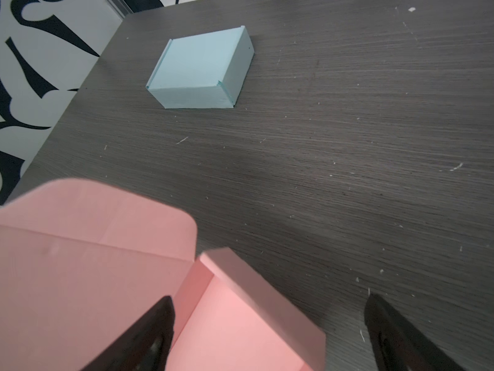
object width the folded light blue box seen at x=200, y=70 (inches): 4.7
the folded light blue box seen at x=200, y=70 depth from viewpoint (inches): 11.9
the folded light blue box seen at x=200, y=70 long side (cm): 17.2
